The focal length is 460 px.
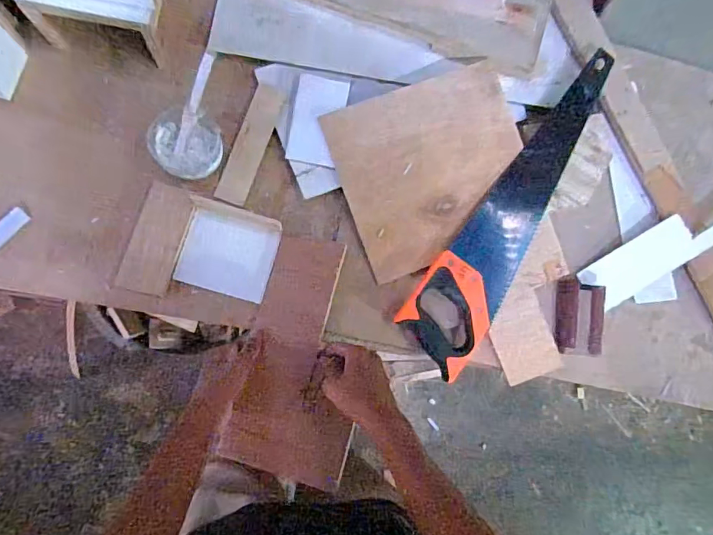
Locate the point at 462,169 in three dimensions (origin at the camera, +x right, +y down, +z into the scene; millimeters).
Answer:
(149, -137, 642)

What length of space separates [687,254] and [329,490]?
2.043ft

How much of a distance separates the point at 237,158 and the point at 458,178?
31.0 cm

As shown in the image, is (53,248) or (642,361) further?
(642,361)

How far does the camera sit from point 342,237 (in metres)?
0.64

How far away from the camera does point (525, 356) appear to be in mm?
644

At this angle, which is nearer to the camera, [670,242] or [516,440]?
[516,440]

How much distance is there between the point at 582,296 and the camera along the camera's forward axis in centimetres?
65.6

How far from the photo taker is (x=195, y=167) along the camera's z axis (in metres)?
0.61

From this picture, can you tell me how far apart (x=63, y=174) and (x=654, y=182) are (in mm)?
860

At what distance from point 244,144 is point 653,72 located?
641 mm

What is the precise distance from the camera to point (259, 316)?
0.62m

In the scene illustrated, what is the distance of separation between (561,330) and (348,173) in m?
0.38

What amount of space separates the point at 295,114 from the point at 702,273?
0.65m

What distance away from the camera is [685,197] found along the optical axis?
70.4cm

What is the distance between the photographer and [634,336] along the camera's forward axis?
0.69 metres

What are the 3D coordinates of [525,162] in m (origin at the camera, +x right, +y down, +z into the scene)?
(0.243, -0.150, 0.655)

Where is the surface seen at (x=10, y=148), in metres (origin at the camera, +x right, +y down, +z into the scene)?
(-0.464, -0.159, 0.613)

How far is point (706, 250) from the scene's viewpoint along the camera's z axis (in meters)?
0.68

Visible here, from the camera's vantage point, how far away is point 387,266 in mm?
637
